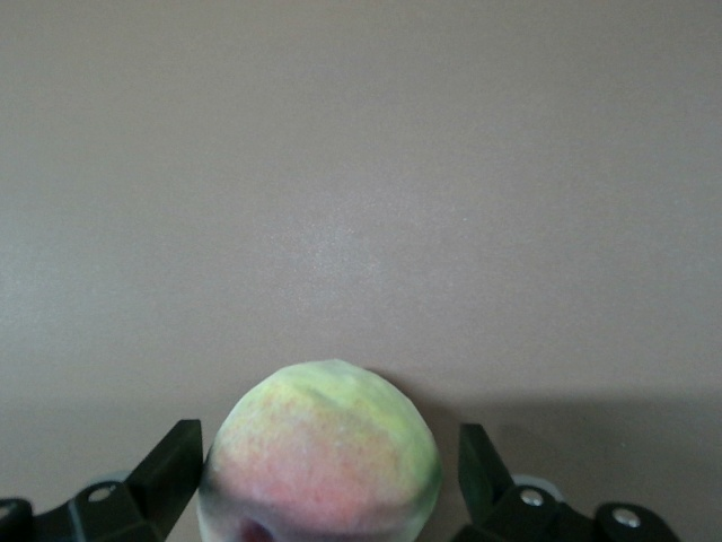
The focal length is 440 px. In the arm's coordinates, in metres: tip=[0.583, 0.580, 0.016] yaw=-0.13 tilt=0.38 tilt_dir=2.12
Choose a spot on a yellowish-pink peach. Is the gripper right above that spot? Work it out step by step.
Yellowish-pink peach: at (322, 452)
Going straight down, the gripper lands at: (335, 431)
Gap right in the picture ≈ 0.009 m (as if seen from straight overhead; perspective puts the point's pixel left of the landing spot)
Gap up in the picture ≈ 0.002 m
Picture right, in the arm's axes = (cos(yaw), sin(yaw)) = (cos(-0.13), sin(-0.13)) = (0.992, -0.130)
Picture up, in the arm's axes = (-sin(yaw), cos(yaw)) = (0.130, 0.992)
Move = gap right × picture right + gap up × picture up = 0.009 × (0.992, -0.130) + 0.002 × (0.130, 0.992) = (0.009, 0.001) m
Target = tip + move = (0.583, 0.580) + (0.009, 0.001) = (0.592, 0.581) m
Length of the move = √(0.009² + 0.001²) = 0.009 m
Lined up (within 0.02 m)? 0.009 < 0.02, so yes
